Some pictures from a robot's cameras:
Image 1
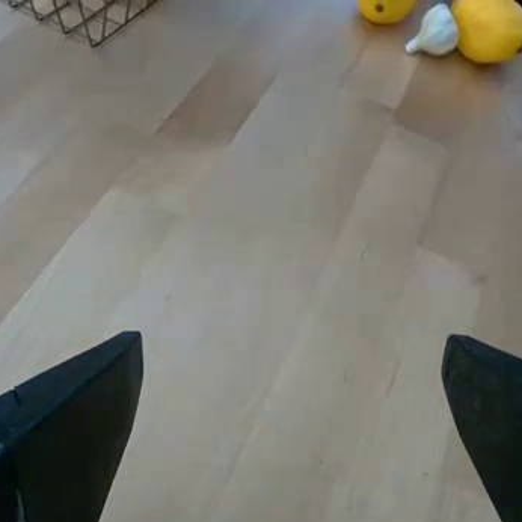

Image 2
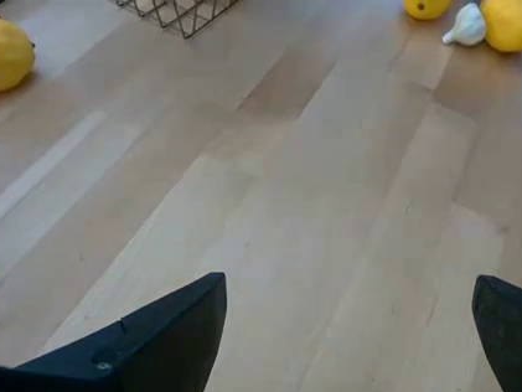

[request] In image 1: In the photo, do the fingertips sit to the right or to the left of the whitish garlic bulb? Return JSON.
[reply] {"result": "left"}
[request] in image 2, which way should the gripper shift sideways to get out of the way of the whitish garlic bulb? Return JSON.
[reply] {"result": "left"}
